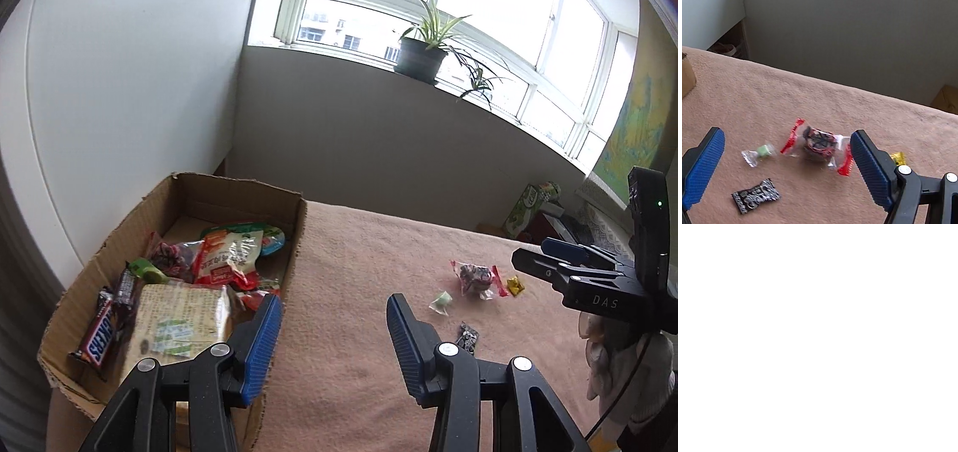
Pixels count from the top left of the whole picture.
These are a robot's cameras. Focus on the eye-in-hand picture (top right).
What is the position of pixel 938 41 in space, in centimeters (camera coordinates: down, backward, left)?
(-24.4, -59.0, -48.4)

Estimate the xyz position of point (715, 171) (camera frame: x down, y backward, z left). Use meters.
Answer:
(0.082, -0.203, 0.128)

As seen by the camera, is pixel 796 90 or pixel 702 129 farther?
pixel 796 90

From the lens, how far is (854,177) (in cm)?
22.5

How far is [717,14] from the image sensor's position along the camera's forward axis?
1.726ft

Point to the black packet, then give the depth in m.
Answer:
(755,196), 0.188 m

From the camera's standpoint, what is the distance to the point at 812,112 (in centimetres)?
27.7

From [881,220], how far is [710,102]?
0.299 m

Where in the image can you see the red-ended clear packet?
[820,145]

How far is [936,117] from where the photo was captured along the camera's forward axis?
0.291m

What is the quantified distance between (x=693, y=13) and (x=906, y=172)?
0.637m

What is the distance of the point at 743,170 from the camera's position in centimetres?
21.2

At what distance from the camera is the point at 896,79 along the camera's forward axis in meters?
0.779

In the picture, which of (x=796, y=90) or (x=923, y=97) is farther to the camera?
(x=923, y=97)

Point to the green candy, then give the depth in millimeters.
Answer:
[761, 152], 220 millimeters

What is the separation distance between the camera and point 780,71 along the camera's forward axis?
0.320 m

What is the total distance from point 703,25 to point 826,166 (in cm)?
58.6

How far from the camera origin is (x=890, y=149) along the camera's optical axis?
9.94 inches

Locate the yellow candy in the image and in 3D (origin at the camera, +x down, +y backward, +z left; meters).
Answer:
[898, 158], at (0.066, -0.238, -0.110)

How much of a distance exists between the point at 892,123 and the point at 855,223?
157 mm

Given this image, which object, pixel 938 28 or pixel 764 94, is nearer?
pixel 764 94
